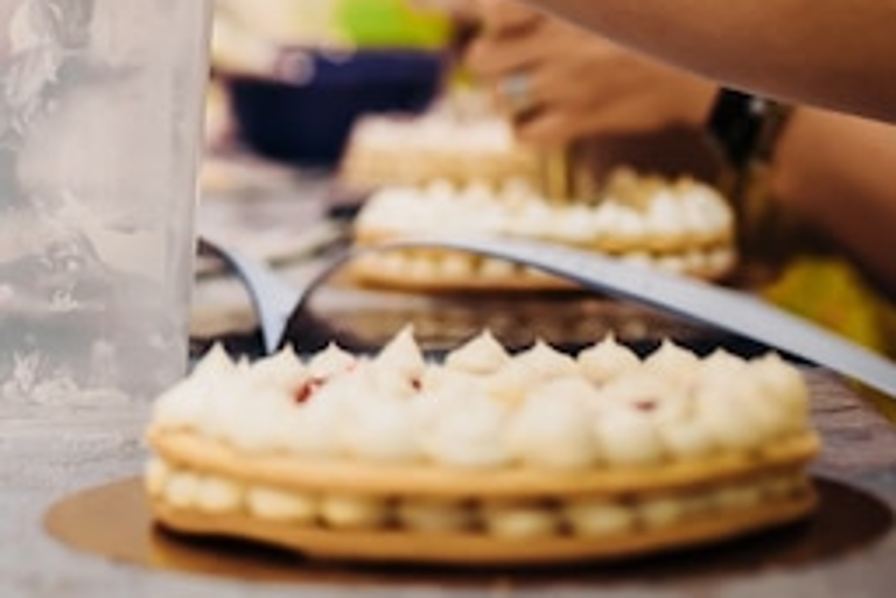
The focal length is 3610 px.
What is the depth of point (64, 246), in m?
1.08
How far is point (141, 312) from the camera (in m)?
1.08
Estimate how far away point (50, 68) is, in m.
1.07
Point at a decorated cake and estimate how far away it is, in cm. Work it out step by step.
Location: (481, 452)
Edges: (152, 452), (817, 445)
Size in pixels = √((817 − 152)² + (452 − 445)²) = 665 px
Actual size ≈ 16.6 cm
Distance from the camera = focal length × actual size ÷ size in pixels = 3610 × 16.6 ÷ 665 = 90.1 cm
